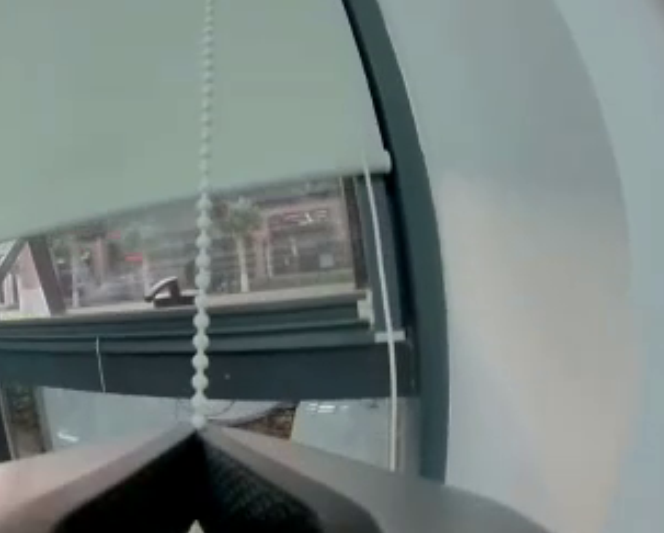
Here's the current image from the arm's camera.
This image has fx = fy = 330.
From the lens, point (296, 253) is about 15.9 inches away.
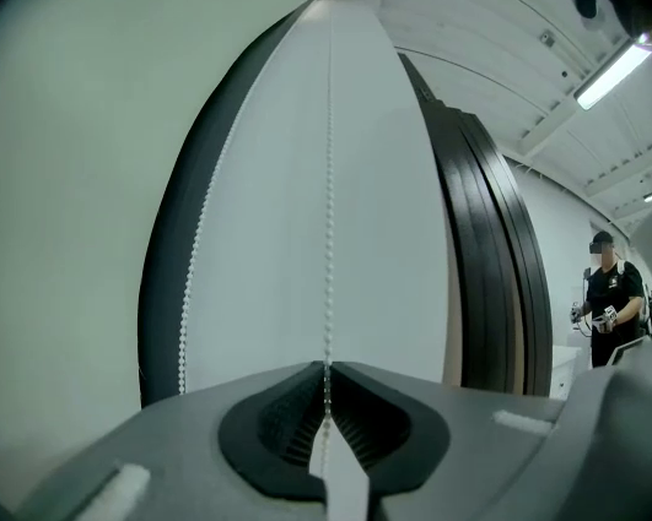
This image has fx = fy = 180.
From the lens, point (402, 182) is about 7.6 inches away.
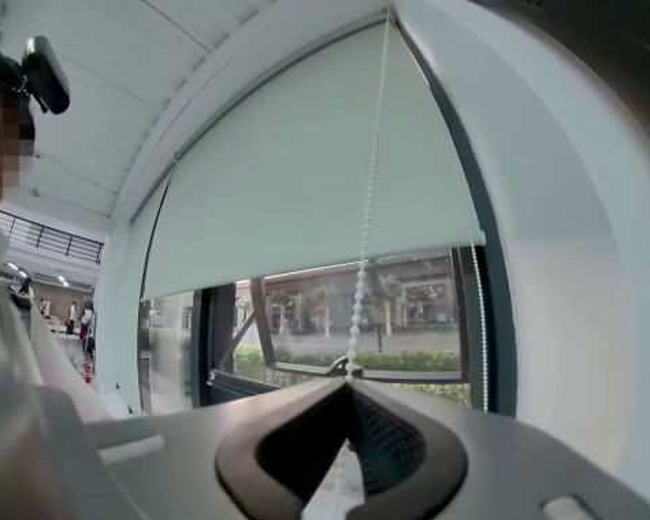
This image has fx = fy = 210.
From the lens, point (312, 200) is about 20.8 inches away.
